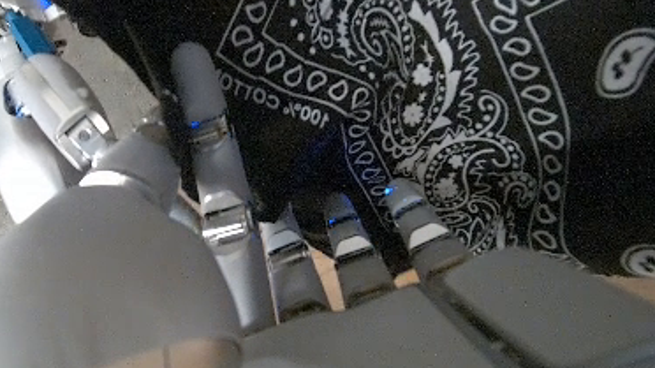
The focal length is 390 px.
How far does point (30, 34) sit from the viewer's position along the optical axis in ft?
0.605

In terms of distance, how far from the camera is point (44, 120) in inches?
6.31

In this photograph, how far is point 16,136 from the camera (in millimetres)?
167

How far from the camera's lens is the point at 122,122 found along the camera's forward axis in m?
0.676

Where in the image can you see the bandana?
(520, 62)
